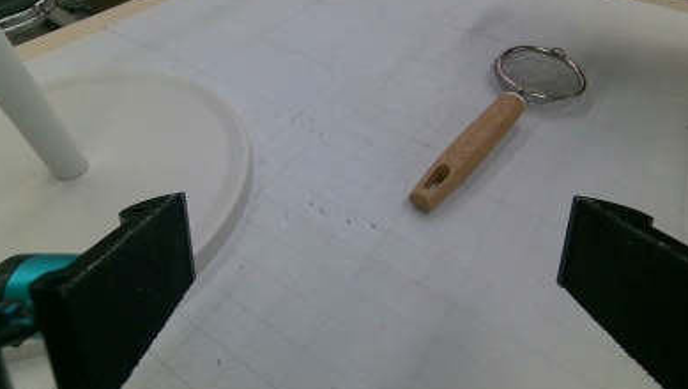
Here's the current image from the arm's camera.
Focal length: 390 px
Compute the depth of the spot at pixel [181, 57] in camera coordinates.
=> Approximately 32.6 cm
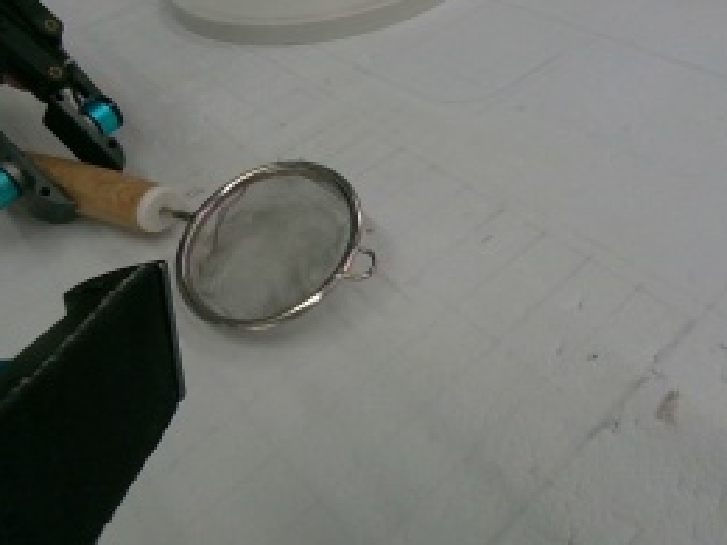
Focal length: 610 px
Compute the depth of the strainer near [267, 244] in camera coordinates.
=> Approximately 23.5 cm
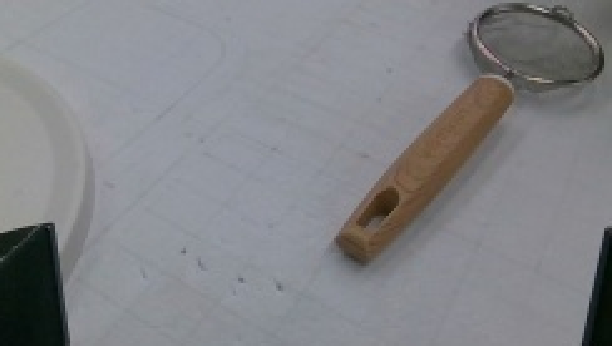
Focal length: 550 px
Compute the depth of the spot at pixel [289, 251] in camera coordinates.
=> Approximately 20.8 cm
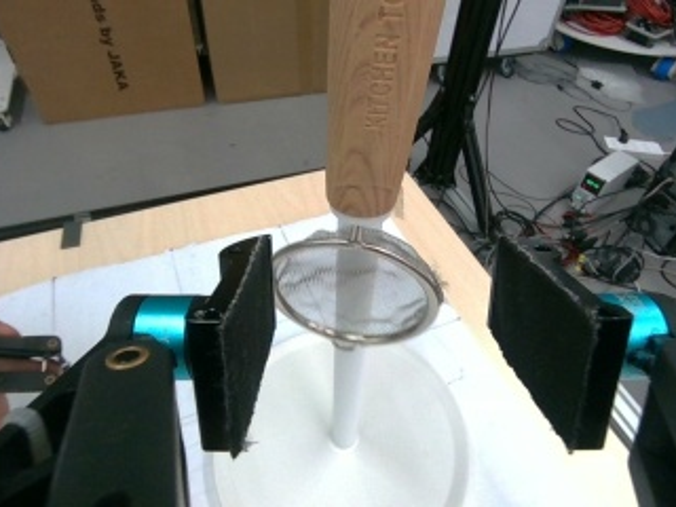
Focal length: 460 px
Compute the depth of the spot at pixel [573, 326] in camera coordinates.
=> Approximately 7.3 cm
